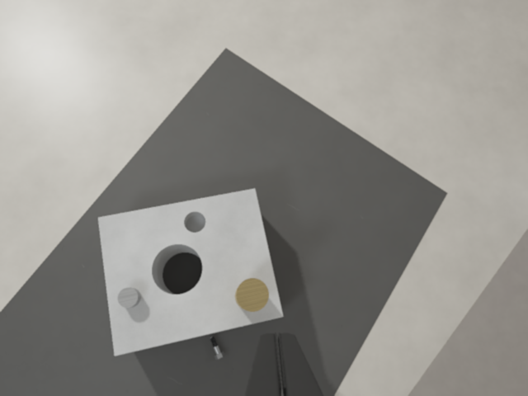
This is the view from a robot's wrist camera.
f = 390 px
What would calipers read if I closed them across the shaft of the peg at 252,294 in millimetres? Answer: 28mm.
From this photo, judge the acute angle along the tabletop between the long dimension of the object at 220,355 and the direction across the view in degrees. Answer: 64°.
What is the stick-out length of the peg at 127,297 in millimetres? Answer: 13mm.
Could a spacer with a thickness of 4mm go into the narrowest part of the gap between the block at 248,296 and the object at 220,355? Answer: Yep.
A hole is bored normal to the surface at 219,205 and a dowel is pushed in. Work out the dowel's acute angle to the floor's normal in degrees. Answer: 0°.
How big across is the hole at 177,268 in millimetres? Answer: 49mm.
